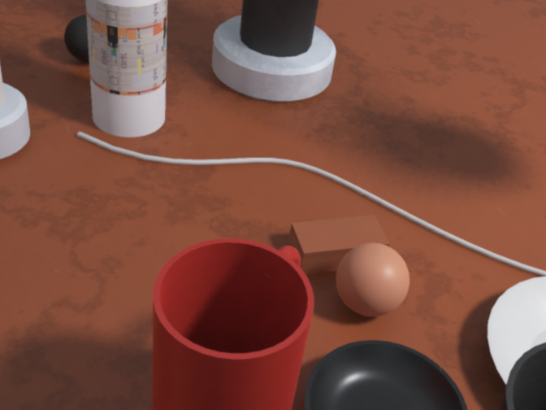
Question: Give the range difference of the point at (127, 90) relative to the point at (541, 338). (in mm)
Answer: Approximately 96 mm.

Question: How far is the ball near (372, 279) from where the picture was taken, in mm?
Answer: Approximately 446 mm.

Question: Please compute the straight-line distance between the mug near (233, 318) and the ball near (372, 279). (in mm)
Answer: Approximately 97 mm.

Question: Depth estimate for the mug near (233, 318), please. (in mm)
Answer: Approximately 399 mm.

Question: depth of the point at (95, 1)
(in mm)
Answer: Approximately 527 mm.

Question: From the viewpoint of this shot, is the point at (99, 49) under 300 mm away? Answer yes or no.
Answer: No.

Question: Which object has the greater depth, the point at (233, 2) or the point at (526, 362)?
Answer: The point at (233, 2).

